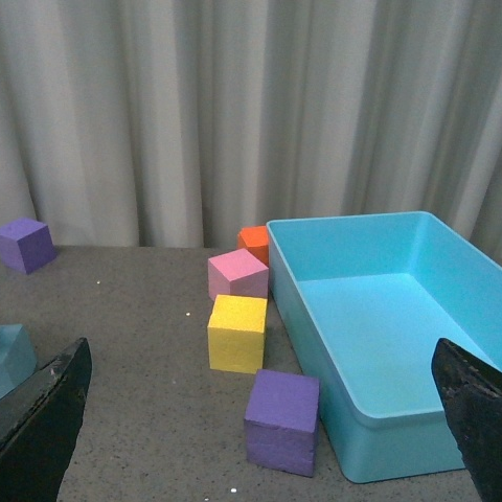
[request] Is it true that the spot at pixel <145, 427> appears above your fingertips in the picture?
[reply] No.
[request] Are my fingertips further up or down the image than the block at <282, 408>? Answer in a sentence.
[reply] In the image, the fingertips appear further up.
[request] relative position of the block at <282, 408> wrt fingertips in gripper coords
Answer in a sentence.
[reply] Move 4.5 cm to the right, 21.6 cm down and 16.2 cm forward.
